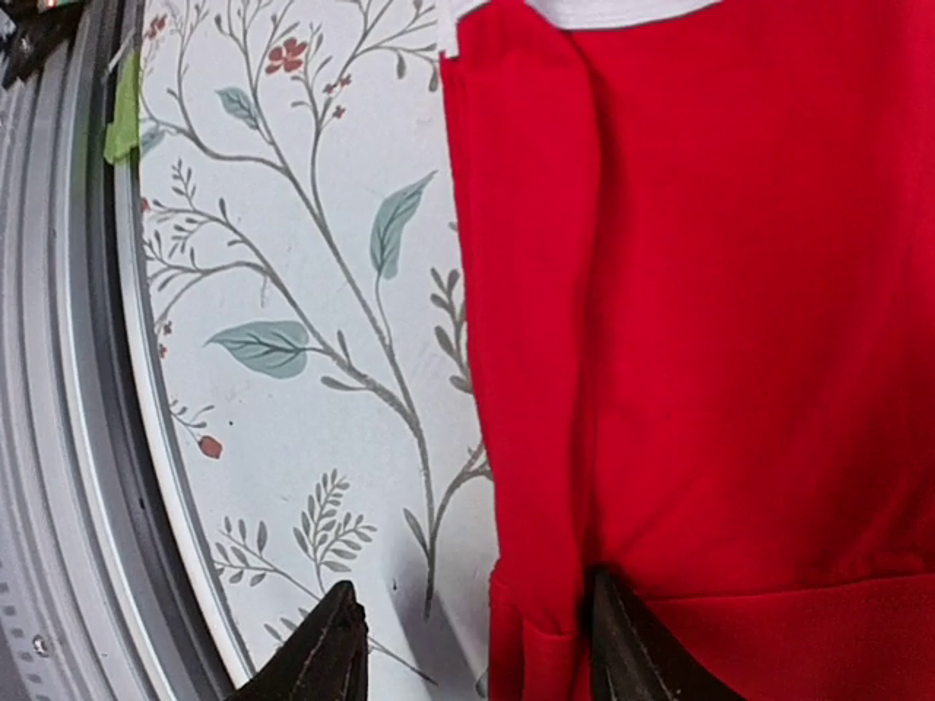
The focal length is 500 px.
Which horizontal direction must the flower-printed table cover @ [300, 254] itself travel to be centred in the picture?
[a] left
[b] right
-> [b] right
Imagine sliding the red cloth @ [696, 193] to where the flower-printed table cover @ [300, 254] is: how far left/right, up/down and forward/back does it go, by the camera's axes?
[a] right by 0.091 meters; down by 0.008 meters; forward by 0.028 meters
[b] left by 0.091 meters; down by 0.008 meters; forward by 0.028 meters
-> [b] left by 0.091 meters; down by 0.008 meters; forward by 0.028 meters
